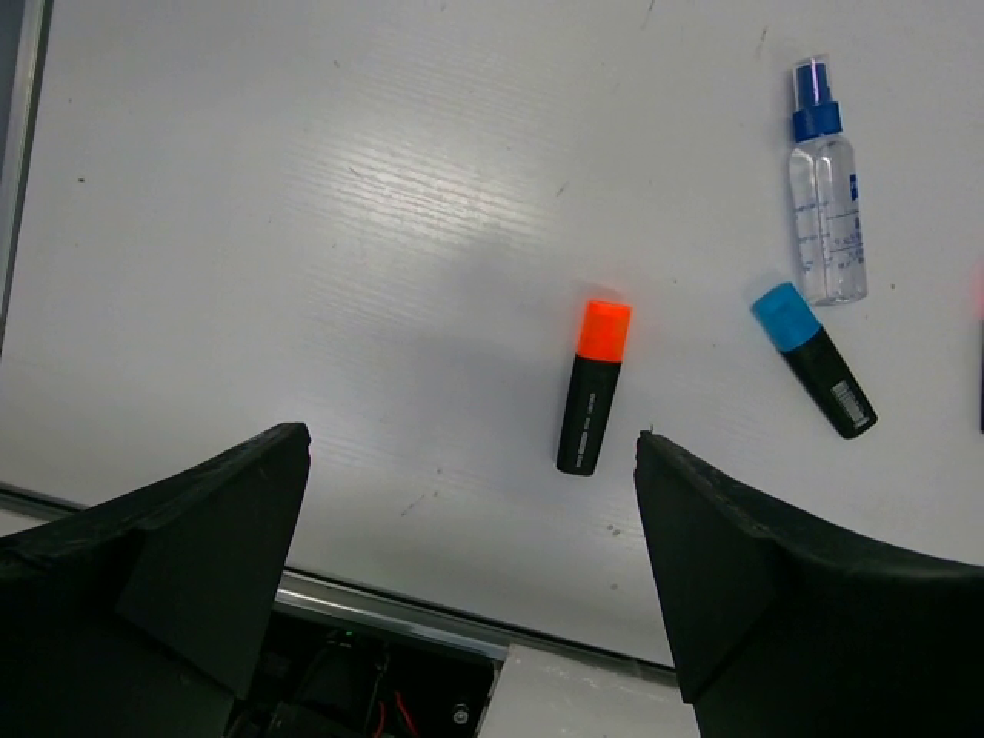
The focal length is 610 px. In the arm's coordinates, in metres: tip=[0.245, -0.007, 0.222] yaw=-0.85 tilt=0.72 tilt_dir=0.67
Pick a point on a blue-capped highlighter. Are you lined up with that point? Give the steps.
Blue-capped highlighter: at (784, 314)
Where the gripper would land if lowered vertically: (469, 342)
Gap right in the image ≈ 0.180 m
Gap up in the image ≈ 0.019 m
Image right, in the arm's axes = (cos(yaw), sin(yaw)) = (cos(-0.85), sin(-0.85)) = (0.660, -0.751)
Image up, in the arm's axes = (-sin(yaw), cos(yaw)) = (0.751, 0.660)
Move = gap right × image right + gap up × image up = 0.180 × (0.660, -0.751) + 0.019 × (0.751, 0.660) = (0.133, -0.123) m
Goal = tip + move = (0.245, -0.007) + (0.133, -0.123) = (0.378, -0.130) m
Distance to move = √(0.133² + (-0.123)²) = 0.181 m
Lined up (within 0.02 m)? 0.181 ≥ 0.02, so no
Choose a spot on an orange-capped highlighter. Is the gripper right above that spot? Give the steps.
Orange-capped highlighter: at (606, 319)
Where the gripper would land if lowered vertically: (469, 342)
Gap right in the image ≈ 0.078 m
Gap up in the image ≈ 0.016 m
Image right, in the arm's axes = (cos(yaw), sin(yaw)) = (cos(-0.85), sin(-0.85)) = (0.660, -0.751)
Image up, in the arm's axes = (-sin(yaw), cos(yaw)) = (0.751, 0.660)
Move = gap right × image right + gap up × image up = 0.078 × (0.660, -0.751) + 0.016 × (0.751, 0.660) = (0.063, -0.048) m
Goal = tip + move = (0.245, -0.007) + (0.063, -0.048) = (0.308, -0.055) m
Distance to move = √(0.063² + (-0.048)²) = 0.079 m
Lined up (within 0.02 m)? 0.079 ≥ 0.02, so no
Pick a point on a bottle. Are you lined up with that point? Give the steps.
Bottle: at (821, 162)
Where the gripper would land if lowered vertically: (469, 342)
Gap right in the image ≈ 0.187 m
Gap up in the image ≈ 0.101 m
Image right, in the arm's axes = (cos(yaw), sin(yaw)) = (cos(-0.85), sin(-0.85)) = (0.660, -0.751)
Image up, in the arm's axes = (-sin(yaw), cos(yaw)) = (0.751, 0.660)
Move = gap right × image right + gap up × image up = 0.187 × (0.660, -0.751) + 0.101 × (0.751, 0.660) = (0.199, -0.074) m
Goal = tip + move = (0.245, -0.007) + (0.199, -0.074) = (0.444, -0.081) m
Distance to move = √(0.199² + (-0.074)²) = 0.212 m
Lined up (within 0.02 m)? 0.212 ≥ 0.02, so no
